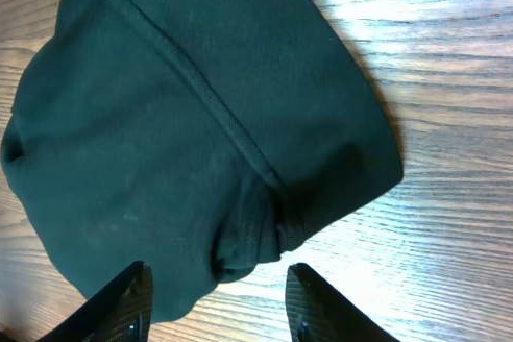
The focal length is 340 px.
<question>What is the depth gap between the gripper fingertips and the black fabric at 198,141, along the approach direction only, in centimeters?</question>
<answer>10.7 cm forward.</answer>
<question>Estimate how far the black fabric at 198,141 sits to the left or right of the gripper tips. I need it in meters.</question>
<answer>Approximately 0.012 m to the left.</answer>
